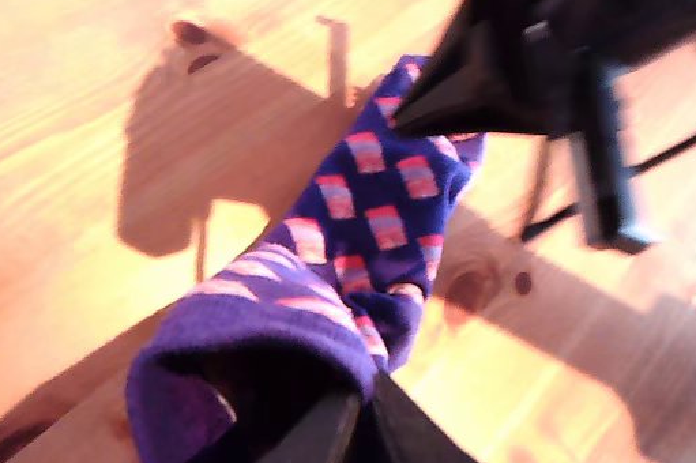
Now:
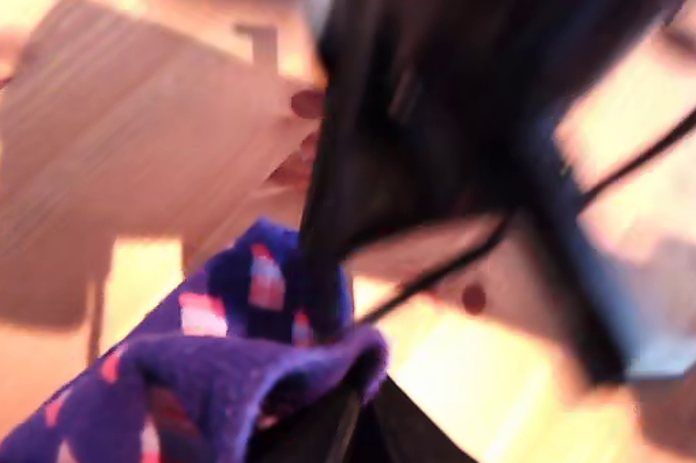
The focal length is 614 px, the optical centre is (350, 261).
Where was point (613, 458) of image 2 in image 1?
[613, 424]
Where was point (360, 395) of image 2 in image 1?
on the gripper
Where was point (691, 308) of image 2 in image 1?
[679, 325]
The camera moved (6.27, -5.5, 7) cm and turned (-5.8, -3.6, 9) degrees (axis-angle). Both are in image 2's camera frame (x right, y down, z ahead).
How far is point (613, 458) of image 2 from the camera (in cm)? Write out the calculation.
Same point in image 1: (613, 424)
Lens distortion: small
With the camera's turn undone = (613, 424) rotated by (5.8, 3.6, -9) degrees = (672, 317)
Parallax in y = 317 - 458 = -141 px
Pixels from centre = 317 - 261 = 56 px
Depth = (focal length · move down - pixels from centre · move ahead) / parallax = (614 · (-5.5) - 56 · 7) / (-141) = (-3377 - 392) / (-141) = -3769 / (-141) = 26.7 cm
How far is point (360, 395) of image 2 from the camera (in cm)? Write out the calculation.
Same point in image 1: it moves with the camera, so can't triangulate
Depth ≈ 11.7 cm
